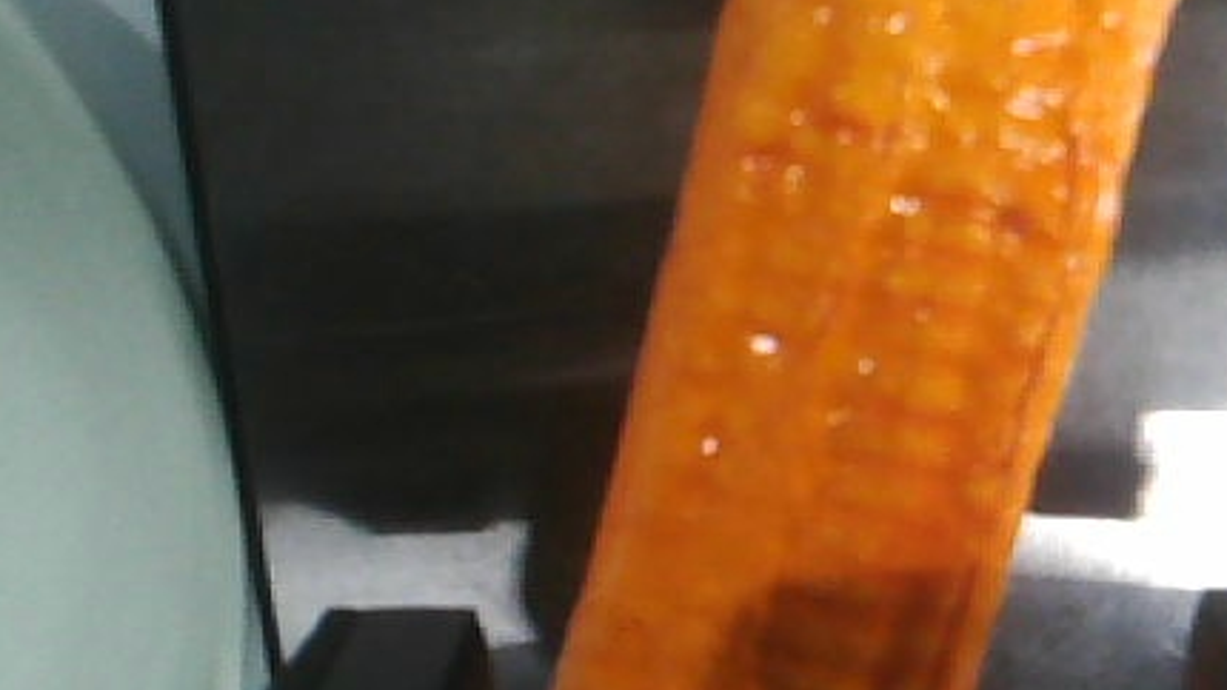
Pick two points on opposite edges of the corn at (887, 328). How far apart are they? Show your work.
Actual span ≈ 3.4 cm
Edges: (665, 268), (1064, 377)
Span in pixels = √((1064 - 665)² + (377 - 268)²) = 414 px
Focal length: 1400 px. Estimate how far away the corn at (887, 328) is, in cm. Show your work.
Depth = focal length · actual span / span in pixels = 1400 · 3.4 / 414 = 11.5 cm
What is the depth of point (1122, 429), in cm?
15.3
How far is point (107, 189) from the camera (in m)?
0.156
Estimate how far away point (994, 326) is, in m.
0.111
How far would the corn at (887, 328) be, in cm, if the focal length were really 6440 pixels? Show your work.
Depth = focal length · actual span / span in pixels = 6440 · 3.4 / 414 = 52.9 cm
